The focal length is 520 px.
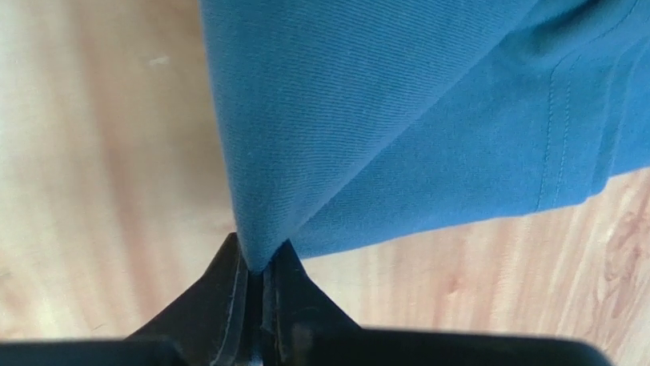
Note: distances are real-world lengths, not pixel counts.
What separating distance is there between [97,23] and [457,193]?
5.82 inches

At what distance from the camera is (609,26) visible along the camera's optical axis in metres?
0.196

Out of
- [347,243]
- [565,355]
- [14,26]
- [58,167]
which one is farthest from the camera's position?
[347,243]

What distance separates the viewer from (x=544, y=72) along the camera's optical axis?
0.204m

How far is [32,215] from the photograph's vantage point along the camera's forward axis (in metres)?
0.154

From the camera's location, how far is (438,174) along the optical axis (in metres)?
0.207

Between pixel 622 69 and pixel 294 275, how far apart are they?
0.568 ft

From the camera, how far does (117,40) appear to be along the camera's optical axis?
0.139m

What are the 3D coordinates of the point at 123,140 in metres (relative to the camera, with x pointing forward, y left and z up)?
(0.155, 0.063, 0.013)

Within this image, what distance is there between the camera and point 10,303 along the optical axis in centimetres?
16.6

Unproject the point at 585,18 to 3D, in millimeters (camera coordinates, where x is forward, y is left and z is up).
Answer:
(192, -90, 57)

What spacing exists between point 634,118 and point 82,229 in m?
0.225

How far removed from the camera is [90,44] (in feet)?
0.450

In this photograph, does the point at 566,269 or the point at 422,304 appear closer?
the point at 422,304

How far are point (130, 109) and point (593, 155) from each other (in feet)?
0.623

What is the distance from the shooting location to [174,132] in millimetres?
160

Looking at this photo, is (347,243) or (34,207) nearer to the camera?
(34,207)

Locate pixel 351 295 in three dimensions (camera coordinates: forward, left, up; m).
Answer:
(0.230, -0.011, -0.049)

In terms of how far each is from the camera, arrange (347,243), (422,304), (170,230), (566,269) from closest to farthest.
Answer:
(170,230)
(347,243)
(422,304)
(566,269)

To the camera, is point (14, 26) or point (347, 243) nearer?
point (14, 26)

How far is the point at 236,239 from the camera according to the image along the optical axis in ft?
0.439

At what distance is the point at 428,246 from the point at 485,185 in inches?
1.42
